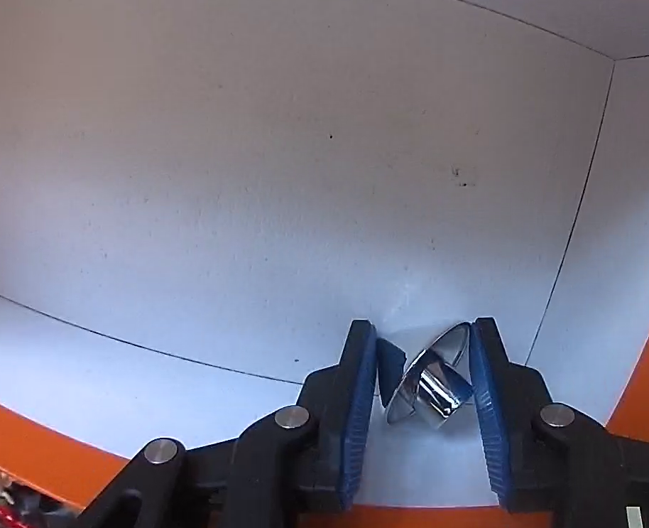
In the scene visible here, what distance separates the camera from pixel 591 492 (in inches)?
2.25

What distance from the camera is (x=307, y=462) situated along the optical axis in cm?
8.0

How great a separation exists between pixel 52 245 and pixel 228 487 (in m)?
0.118

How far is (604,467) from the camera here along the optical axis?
0.061 m

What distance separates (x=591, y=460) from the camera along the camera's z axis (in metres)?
0.064

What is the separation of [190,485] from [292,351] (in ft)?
0.239

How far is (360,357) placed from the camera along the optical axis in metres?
0.109

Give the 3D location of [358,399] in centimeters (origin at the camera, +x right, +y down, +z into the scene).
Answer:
(0.7, 3.2, 10.0)

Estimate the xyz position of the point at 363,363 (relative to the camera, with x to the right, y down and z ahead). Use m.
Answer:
(0.009, 0.025, 0.109)

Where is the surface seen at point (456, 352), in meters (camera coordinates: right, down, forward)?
(0.041, 0.028, 0.133)

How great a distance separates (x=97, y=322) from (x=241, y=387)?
0.060 m

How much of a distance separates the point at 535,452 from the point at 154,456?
7.6 centimetres

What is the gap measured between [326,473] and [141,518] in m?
0.037

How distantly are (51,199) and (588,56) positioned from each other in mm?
191

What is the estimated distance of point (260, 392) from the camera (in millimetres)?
152

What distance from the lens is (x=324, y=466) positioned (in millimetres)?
79

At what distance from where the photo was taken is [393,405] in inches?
5.41

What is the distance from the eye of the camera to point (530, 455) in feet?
0.242
